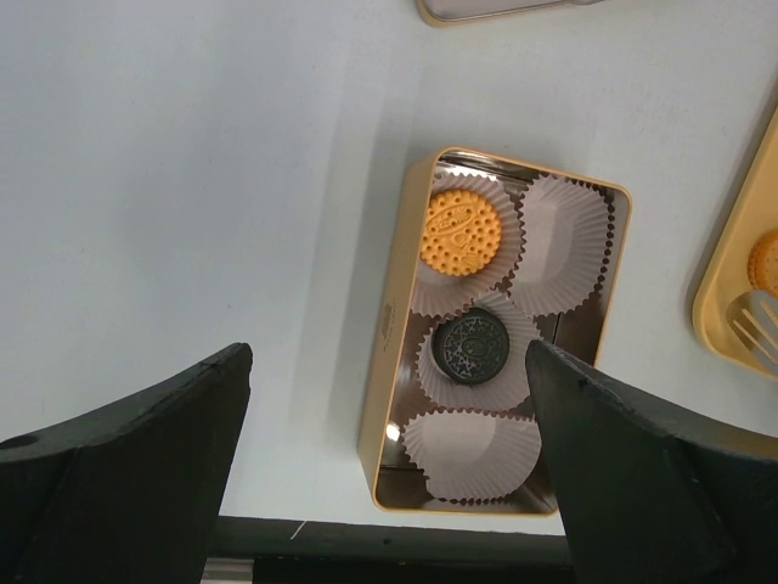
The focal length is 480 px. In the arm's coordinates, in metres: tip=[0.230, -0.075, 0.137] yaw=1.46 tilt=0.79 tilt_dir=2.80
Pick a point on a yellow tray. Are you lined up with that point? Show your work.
Yellow tray: pixel (755, 213)
Spot straight below the gripper: (340, 300)
Offset right in the picture ≈ 0.289 m
Offset up in the picture ≈ 0.049 m
Picture right, in the arm's axes = (cos(yaw), sin(yaw)) = (cos(1.46), sin(1.46)) = (0.111, 0.994)
Picture up, in the arm's axes = (-sin(yaw), cos(yaw)) = (-0.994, 0.111)
Move = offset right × picture right + offset up × picture up = 0.289 × (0.111, 0.994) + 0.049 × (-0.994, 0.111) = (-0.017, 0.293) m
Target = tip + move = (0.230, -0.075) + (-0.017, 0.293) = (0.213, 0.218) m
Distance to move = √((-0.017)² + 0.293²) = 0.293 m
Lined up (within 0.02 m)? 0.293 ≥ 0.02, so no
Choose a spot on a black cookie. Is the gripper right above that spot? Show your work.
Black cookie: pixel (471, 346)
Spot straight below the gripper: (340, 300)
Offset right in the picture ≈ 0.074 m
Offset up in the picture ≈ -0.028 m
Picture right, in the arm's axes = (cos(yaw), sin(yaw)) = (cos(1.46), sin(1.46)) = (0.111, 0.994)
Picture up, in the arm's axes = (-sin(yaw), cos(yaw)) = (-0.994, 0.111)
Move = offset right × picture right + offset up × picture up = 0.074 × (0.111, 0.994) + (-0.028) × (-0.994, 0.111) = (0.036, 0.070) m
Target = tip + move = (0.230, -0.075) + (0.036, 0.070) = (0.266, -0.005) m
Distance to move = √(0.036² + 0.070²) = 0.079 m
Lined up (within 0.02 m)? 0.079 ≥ 0.02, so no
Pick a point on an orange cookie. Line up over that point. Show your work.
Orange cookie: pixel (463, 230)
Spot straight below the gripper: (340, 300)
Offset right in the picture ≈ 0.066 m
Offset up in the picture ≈ 0.039 m
Picture right, in the arm's axes = (cos(yaw), sin(yaw)) = (cos(1.46), sin(1.46)) = (0.111, 0.994)
Picture up, in the arm's axes = (-sin(yaw), cos(yaw)) = (-0.994, 0.111)
Move = offset right × picture right + offset up × picture up = 0.066 × (0.111, 0.994) + 0.039 × (-0.994, 0.111) = (-0.031, 0.070) m
Target = tip + move = (0.230, -0.075) + (-0.031, 0.070) = (0.199, -0.005) m
Distance to move = √((-0.031)² + 0.070²) = 0.077 m
Lined up before moving (within 0.02 m)? 0.077 ≥ 0.02, so no
